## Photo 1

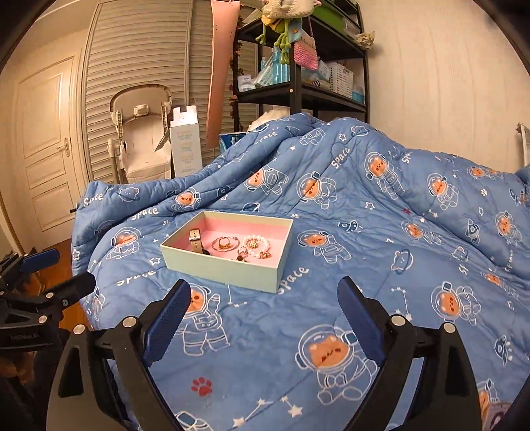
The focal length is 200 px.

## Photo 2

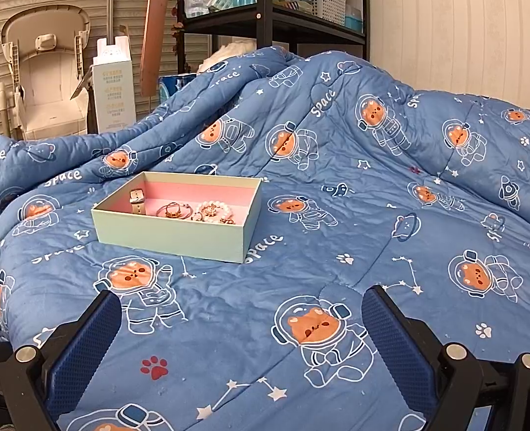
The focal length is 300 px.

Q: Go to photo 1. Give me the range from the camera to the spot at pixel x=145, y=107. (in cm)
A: The distance between the lens and the spot at pixel x=145, y=107 is 104.8 cm.
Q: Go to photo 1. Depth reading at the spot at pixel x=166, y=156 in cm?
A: Seen from the camera, the spot at pixel x=166, y=156 lies at a depth of 125.8 cm.
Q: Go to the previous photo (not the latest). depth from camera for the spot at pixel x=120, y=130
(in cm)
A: The distance from the camera to the spot at pixel x=120, y=130 is 101.4 cm.
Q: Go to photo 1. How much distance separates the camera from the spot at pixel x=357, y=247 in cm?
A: The spot at pixel x=357, y=247 has a depth from the camera of 36.7 cm.
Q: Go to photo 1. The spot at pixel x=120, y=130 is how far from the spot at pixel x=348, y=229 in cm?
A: From the spot at pixel x=348, y=229 to the spot at pixel x=120, y=130 it is 145.4 cm.
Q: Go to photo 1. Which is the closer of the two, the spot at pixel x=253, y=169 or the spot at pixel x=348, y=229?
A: Comparing the spot at pixel x=253, y=169 and the spot at pixel x=348, y=229, the smaller distance from the camera belongs to the spot at pixel x=348, y=229.
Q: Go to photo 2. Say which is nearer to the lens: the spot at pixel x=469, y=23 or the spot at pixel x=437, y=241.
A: Between the spot at pixel x=469, y=23 and the spot at pixel x=437, y=241, the lens is nearest to the spot at pixel x=437, y=241.
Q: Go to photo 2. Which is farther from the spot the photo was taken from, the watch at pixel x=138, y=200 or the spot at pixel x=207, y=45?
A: Comparing the spot at pixel x=207, y=45 and the watch at pixel x=138, y=200, the more distant object is the spot at pixel x=207, y=45.
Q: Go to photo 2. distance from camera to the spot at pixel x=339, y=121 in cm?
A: The camera is separated from the spot at pixel x=339, y=121 by 57.3 cm.
